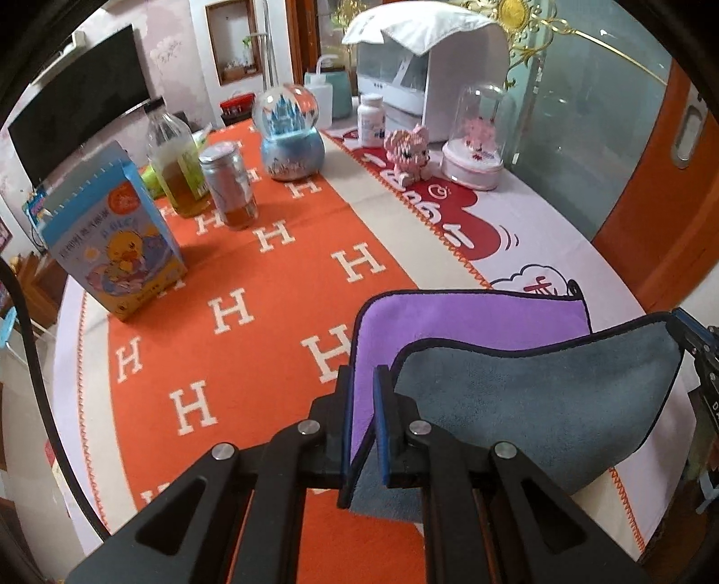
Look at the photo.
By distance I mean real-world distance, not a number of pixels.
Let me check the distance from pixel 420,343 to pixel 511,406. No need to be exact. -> Approximately 10 centimeters.
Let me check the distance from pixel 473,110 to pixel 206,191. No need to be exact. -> Approximately 42 centimeters.
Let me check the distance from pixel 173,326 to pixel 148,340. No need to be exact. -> Approximately 4 centimeters.
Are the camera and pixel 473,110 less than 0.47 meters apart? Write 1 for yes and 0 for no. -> 1
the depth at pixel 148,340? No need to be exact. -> Approximately 25 centimeters.
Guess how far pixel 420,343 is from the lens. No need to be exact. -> Approximately 24 centimeters.
